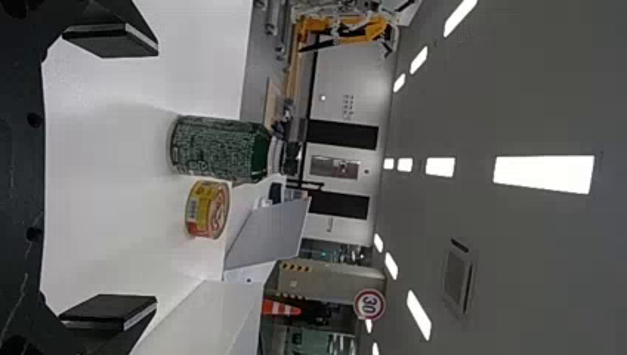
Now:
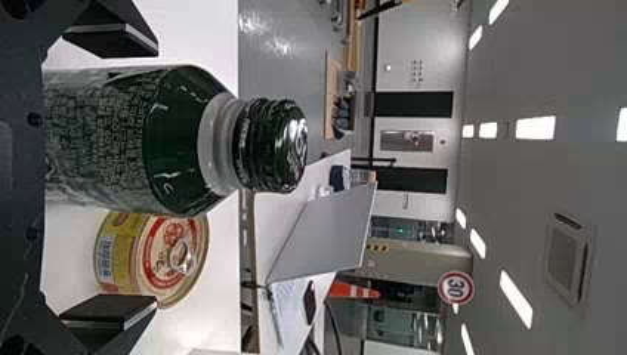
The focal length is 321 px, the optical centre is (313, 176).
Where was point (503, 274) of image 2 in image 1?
[410, 293]
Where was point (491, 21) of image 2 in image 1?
[412, 71]
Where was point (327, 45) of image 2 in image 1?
[270, 72]
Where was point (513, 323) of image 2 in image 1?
[416, 337]
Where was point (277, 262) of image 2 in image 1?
[229, 253]
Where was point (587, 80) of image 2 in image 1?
[477, 132]
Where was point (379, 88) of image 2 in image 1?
[313, 115]
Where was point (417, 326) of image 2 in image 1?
[333, 348]
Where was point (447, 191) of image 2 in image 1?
[367, 217]
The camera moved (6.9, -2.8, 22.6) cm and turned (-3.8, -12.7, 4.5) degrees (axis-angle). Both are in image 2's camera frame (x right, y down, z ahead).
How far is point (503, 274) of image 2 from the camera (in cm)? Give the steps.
Same point in image 1: (410, 293)
Lens distortion: small
Without the rotation = (410, 293) rotated by (3.8, 12.7, -4.5) degrees = (501, 268)
Shift in y = 268 - 274 = -6 px, too small to triangulate
Estimated depth: about 518.6 cm
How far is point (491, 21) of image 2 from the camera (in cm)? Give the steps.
Same point in image 1: (412, 71)
Lens distortion: small
Without the rotation = (412, 71) rotated by (3.8, 12.7, -4.5) degrees = (490, 23)
Shift in y = 23 - 21 = 2 px, too small to triangulate
Estimated depth: about 698.4 cm
